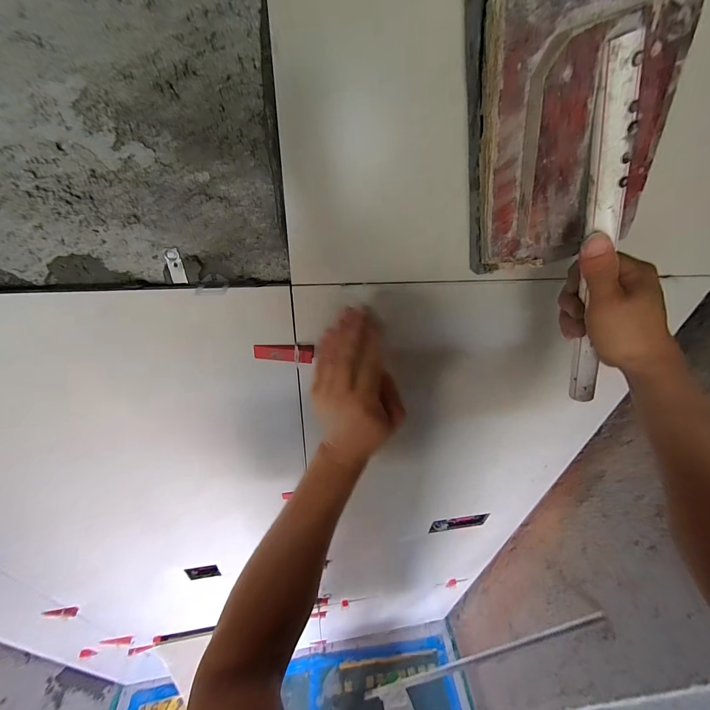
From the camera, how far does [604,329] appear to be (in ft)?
0.929

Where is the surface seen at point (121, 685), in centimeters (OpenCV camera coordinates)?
(-90.4, 128.2, 118.3)

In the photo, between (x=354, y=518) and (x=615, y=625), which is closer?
(x=615, y=625)

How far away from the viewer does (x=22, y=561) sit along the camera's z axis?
80.8 centimetres

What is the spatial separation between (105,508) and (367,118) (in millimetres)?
1285

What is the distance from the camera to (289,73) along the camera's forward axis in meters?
0.389

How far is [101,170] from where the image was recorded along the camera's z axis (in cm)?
27.0

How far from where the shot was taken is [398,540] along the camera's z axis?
3.359 feet

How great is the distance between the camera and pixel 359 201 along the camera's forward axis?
477 mm

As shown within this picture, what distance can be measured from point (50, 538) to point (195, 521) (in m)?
0.403

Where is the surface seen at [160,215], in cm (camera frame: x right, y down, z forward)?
(-19.0, -13.7, 29.9)

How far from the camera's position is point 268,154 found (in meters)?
0.277

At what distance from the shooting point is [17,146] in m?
0.253

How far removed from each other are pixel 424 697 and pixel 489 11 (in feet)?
6.463

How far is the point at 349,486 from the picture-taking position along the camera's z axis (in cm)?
33.8

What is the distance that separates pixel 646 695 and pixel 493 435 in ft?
1.763

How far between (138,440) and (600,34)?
1298mm

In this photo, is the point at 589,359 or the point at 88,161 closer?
the point at 88,161

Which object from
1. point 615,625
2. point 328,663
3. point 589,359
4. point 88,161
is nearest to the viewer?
point 88,161

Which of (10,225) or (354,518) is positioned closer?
(10,225)

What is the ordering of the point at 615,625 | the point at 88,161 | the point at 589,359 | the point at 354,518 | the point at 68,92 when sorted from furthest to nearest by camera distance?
the point at 354,518
the point at 615,625
the point at 589,359
the point at 88,161
the point at 68,92

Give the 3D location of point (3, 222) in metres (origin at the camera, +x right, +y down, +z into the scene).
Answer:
(-0.327, -0.123, 0.284)

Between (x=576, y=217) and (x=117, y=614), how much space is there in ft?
5.152
